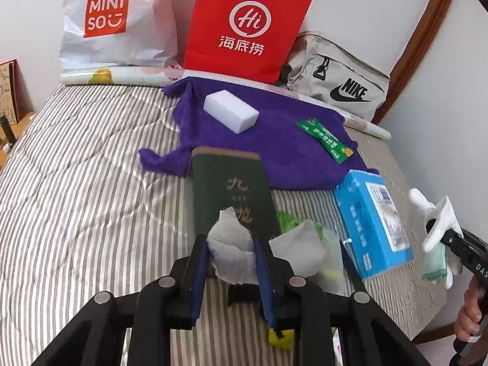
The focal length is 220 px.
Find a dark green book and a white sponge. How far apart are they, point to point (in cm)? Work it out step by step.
Dark green book: at (234, 198), depth ≈ 19.2 cm
White sponge: at (230, 113), depth ≈ 32.3 cm
Difference across the image ≈ 12.4 cm
Depth difference = 32.3 - 19.2 = 13.1 cm
Straight-line distance = sqrt(difference across the image^2 + depth difference^2) = sqrt(12.4^2 + 13.1^2) = 18.0 cm
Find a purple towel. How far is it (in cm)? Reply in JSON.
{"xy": [269, 139], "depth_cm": 35.6}
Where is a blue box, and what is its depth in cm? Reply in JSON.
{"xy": [372, 223], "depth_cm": 24.1}
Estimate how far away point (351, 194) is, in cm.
28.5
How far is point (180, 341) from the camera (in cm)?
15.8
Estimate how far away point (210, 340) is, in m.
0.167
